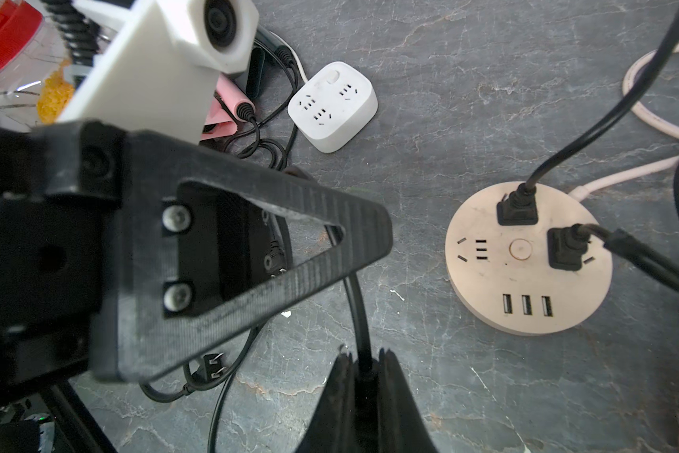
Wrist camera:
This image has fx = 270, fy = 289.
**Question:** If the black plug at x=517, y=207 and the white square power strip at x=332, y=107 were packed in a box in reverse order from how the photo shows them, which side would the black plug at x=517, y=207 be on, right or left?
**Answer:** left

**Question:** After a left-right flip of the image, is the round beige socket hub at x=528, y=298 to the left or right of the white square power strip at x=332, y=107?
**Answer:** left

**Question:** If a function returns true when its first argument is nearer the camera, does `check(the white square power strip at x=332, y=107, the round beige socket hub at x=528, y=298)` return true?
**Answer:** no

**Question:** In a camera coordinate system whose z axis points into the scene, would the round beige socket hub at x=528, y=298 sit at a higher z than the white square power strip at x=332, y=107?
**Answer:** no

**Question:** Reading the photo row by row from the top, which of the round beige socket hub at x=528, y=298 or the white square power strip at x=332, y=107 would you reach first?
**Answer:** the white square power strip

